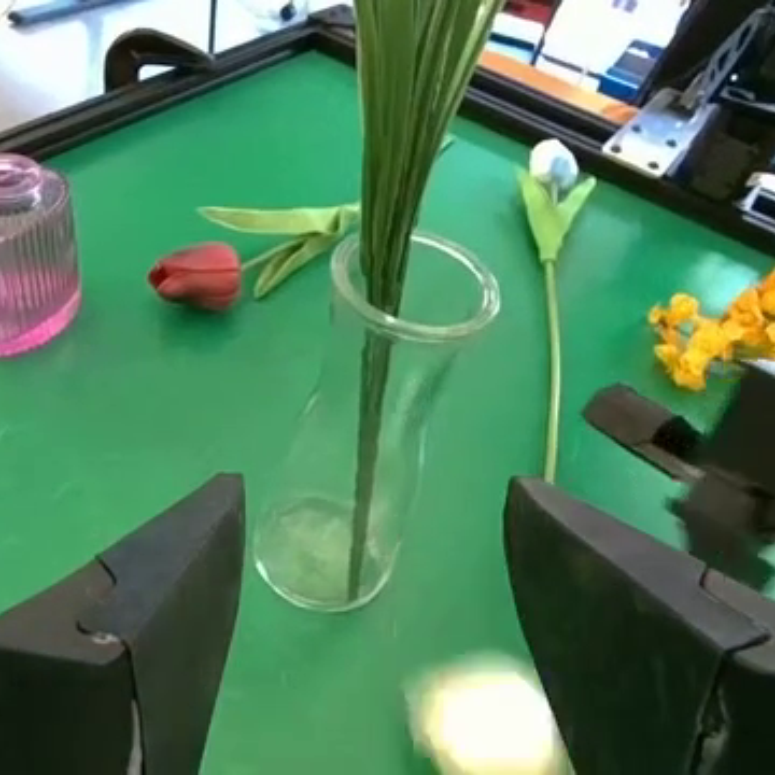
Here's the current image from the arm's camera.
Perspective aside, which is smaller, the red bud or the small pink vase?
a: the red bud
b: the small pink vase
a
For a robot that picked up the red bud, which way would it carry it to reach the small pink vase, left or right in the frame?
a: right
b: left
b
